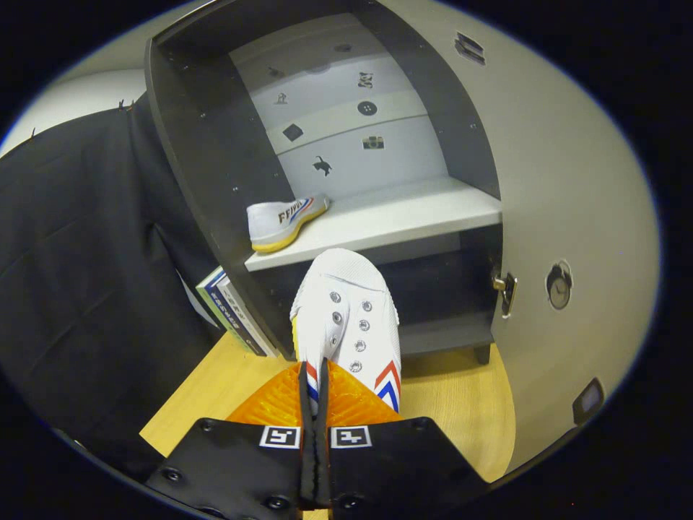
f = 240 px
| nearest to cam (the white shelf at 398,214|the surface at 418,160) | the white shelf at 398,214 |
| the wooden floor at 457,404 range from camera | 0.27 metres |
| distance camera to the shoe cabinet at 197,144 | 0.24 metres |
